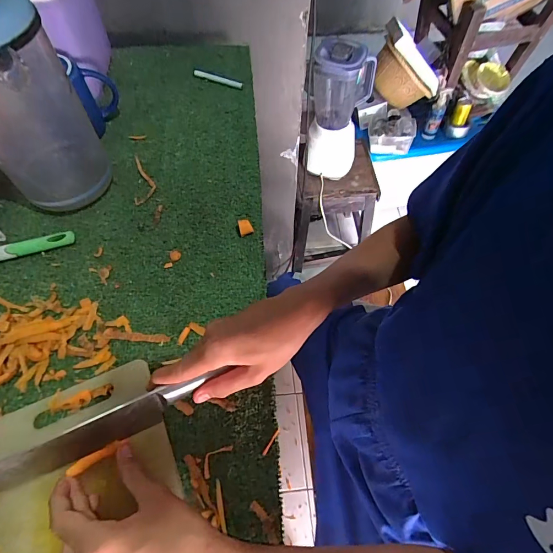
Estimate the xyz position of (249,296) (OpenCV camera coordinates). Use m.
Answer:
(-0.030, 0.022, 0.415)

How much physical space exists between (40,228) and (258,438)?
0.387m

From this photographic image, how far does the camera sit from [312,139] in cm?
114.0

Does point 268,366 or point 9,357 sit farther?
point 9,357

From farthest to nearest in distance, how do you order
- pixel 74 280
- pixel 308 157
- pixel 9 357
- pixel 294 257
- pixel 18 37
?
pixel 294 257 > pixel 308 157 > pixel 74 280 > pixel 9 357 > pixel 18 37

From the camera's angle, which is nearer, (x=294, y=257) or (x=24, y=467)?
(x=24, y=467)

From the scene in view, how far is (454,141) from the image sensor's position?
4.708ft

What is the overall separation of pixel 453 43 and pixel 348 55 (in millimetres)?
532

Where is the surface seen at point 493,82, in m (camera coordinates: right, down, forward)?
(0.813, -0.727, 1.367)

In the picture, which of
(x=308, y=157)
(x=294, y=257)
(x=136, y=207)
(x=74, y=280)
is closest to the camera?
(x=74, y=280)

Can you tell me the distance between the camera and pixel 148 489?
0.290 metres

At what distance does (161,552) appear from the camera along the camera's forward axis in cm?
24.6

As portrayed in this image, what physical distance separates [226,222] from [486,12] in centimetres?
122.8

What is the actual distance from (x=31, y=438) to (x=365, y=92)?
3.797 feet

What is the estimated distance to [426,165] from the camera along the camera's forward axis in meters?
1.686

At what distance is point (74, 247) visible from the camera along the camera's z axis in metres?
0.458

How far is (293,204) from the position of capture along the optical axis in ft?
3.995

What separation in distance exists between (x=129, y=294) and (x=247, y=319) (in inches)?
6.92

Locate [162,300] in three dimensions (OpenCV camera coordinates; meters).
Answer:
(-0.128, 0.027, 0.412)

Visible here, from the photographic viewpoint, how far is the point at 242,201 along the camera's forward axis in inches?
19.27

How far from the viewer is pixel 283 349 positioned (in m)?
0.313

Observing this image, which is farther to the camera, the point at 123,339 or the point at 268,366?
the point at 123,339

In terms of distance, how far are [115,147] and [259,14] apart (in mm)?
707
